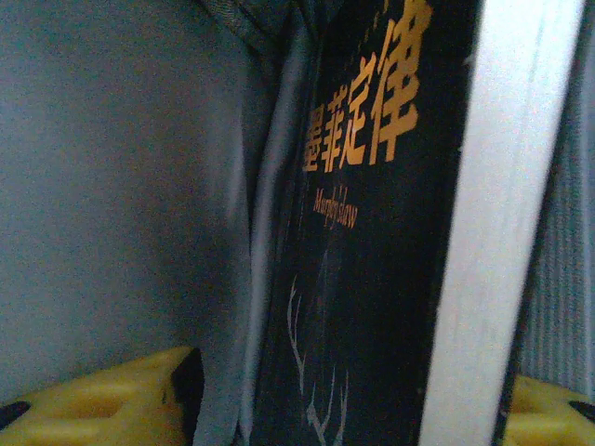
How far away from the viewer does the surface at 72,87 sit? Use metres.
About 0.08 m.
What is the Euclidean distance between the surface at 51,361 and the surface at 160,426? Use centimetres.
About 3 cm.
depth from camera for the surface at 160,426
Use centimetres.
About 7 cm.
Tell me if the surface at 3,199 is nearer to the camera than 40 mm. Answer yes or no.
No.
